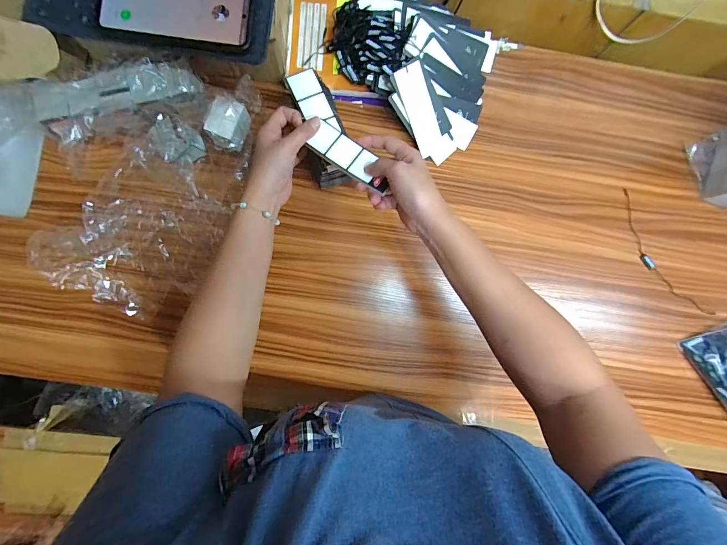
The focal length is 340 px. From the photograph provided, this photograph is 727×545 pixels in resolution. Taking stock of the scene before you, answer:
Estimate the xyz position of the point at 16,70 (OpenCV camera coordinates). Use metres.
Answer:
(-0.388, -0.226, 0.376)

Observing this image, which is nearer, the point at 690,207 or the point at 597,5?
the point at 597,5

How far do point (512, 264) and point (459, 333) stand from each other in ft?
0.442

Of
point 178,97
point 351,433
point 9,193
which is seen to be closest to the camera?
point 351,433

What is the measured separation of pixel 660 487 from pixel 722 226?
1.762 feet

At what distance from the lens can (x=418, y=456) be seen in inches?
9.42

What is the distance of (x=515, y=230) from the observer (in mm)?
516

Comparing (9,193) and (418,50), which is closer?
(418,50)

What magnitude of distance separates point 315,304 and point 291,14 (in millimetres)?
424

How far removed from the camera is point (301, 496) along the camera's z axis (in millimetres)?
181

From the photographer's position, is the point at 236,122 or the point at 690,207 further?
the point at 690,207

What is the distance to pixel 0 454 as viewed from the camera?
455 millimetres

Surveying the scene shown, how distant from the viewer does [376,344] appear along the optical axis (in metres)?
0.505

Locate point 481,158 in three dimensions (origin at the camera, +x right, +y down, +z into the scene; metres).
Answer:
(0.184, -0.177, 0.522)

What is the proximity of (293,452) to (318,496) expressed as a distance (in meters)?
0.034

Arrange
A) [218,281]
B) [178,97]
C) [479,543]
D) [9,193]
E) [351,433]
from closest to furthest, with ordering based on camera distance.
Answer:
[479,543]
[351,433]
[218,281]
[178,97]
[9,193]

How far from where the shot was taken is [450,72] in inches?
18.53

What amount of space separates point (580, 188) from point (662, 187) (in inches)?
4.83

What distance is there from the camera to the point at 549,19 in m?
0.512

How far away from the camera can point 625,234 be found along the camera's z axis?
1.729 feet

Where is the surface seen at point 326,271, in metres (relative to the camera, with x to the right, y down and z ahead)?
(-0.057, -0.001, 0.513)

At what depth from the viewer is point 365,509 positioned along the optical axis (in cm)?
19.4

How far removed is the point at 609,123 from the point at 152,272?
0.716 m
